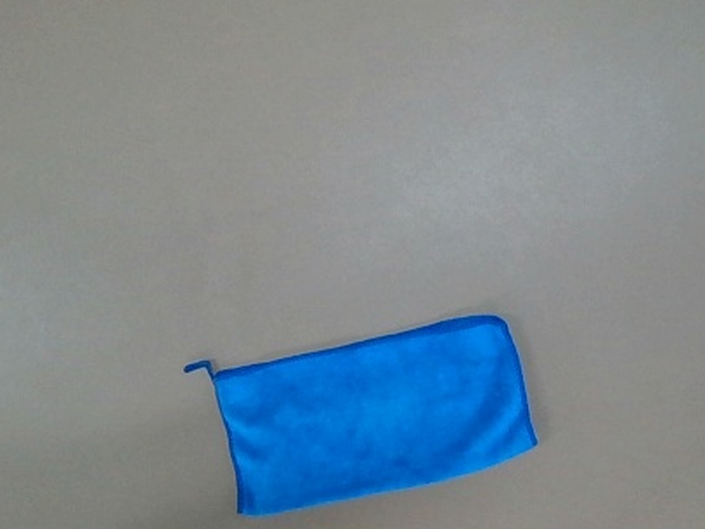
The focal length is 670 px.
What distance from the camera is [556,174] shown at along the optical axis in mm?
624

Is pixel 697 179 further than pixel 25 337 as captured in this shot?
No

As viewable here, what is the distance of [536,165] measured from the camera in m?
0.63

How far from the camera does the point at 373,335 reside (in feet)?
2.12

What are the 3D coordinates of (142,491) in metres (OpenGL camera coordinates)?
(-0.205, -0.224, -0.672)

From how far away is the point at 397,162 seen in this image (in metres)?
0.64

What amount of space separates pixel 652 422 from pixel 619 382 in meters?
0.05

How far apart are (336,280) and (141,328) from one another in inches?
7.64

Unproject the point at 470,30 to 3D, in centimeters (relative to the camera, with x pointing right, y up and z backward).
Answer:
(11.1, 21.7, -63.0)

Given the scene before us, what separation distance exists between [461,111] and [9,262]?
0.45 meters

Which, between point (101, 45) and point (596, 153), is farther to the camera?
point (101, 45)

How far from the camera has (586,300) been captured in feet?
2.04

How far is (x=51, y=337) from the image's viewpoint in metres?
0.68

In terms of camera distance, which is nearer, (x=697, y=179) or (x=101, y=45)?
(x=697, y=179)

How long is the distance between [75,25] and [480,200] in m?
0.41

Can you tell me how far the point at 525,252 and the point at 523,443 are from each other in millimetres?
185

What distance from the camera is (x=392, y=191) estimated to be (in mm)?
640

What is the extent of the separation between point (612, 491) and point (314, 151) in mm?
439

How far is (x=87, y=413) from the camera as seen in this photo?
67.5 cm

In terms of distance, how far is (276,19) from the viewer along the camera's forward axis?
648 mm

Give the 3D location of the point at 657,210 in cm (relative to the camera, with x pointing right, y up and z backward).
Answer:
(29.1, 5.2, -61.4)
